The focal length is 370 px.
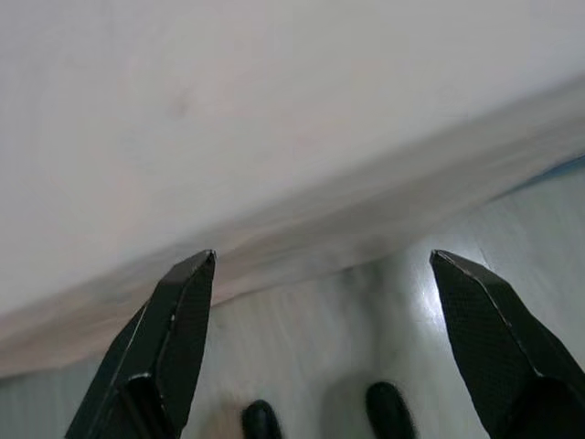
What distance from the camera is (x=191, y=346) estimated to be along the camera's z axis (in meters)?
0.084

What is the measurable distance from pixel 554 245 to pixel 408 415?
0.362 metres

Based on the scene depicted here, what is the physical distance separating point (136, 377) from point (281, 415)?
27.15 inches

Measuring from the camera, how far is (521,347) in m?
0.070

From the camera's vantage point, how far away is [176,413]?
0.243 feet

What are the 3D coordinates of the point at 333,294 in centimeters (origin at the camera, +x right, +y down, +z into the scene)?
(7.6, 14.4, 67.6)

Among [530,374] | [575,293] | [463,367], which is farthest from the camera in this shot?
[575,293]

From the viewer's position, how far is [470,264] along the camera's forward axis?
0.098 metres

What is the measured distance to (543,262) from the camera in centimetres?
58.5

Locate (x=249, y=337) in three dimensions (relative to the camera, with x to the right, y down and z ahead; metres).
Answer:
(-0.082, 0.237, 0.713)

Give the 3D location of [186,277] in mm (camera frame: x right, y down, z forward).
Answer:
(-25, 15, 88)

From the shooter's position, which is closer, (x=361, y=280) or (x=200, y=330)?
(x=200, y=330)

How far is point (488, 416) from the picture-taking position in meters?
0.080

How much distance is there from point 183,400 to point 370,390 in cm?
63.0

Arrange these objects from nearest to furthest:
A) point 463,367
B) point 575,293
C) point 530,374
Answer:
point 530,374, point 463,367, point 575,293

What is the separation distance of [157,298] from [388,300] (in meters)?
0.611

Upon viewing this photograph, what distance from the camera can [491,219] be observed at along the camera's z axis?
622mm

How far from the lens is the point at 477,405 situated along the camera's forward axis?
0.084m

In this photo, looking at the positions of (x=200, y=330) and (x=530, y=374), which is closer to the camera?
(x=530, y=374)

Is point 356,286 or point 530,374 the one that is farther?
point 356,286

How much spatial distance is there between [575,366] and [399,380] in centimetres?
61.6

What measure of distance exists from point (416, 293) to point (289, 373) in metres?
0.272

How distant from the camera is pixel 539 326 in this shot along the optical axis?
0.244 ft
